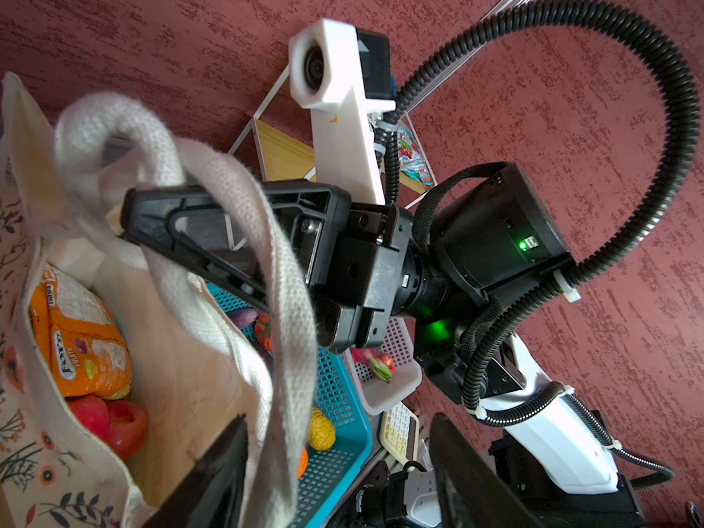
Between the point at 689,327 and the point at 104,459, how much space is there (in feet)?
2.759

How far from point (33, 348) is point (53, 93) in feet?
1.485

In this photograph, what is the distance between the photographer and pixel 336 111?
0.152m

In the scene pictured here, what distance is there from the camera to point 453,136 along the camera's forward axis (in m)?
0.758

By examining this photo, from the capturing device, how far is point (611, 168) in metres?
0.600

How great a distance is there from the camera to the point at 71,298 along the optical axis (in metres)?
0.270

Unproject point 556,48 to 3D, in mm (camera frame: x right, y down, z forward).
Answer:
(424, -419, 634)

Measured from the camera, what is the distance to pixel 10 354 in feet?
0.622

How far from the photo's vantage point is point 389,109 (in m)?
0.161

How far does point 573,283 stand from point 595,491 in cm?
23.6

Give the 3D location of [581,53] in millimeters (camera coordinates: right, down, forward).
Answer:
(458, -395, 612)

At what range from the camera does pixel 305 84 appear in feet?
0.493

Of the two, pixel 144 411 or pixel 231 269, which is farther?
pixel 144 411

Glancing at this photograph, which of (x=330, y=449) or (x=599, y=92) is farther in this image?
(x=599, y=92)

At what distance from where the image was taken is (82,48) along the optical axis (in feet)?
1.275

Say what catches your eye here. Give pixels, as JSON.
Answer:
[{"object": "handle strap", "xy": [285, 365]}]

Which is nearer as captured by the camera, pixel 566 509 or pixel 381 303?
pixel 381 303

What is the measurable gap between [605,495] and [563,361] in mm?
439
